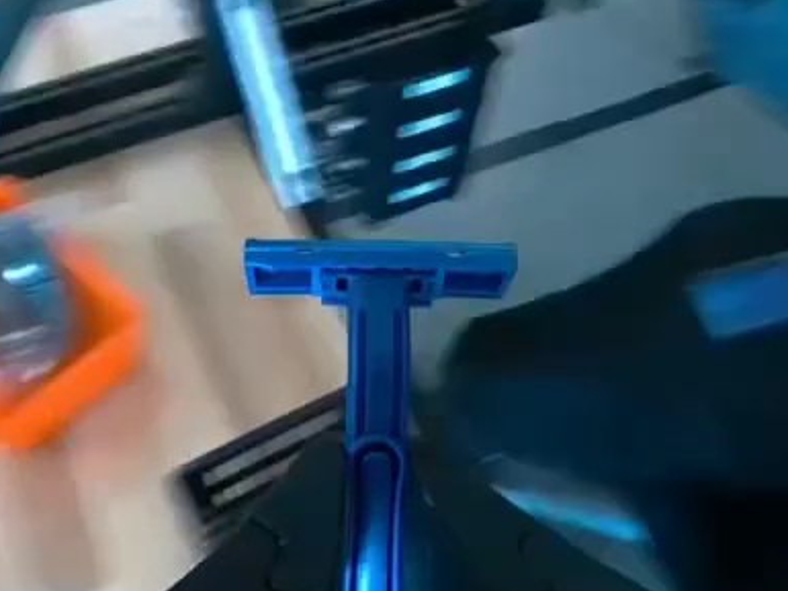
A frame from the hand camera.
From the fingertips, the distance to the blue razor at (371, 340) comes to 0.025m.
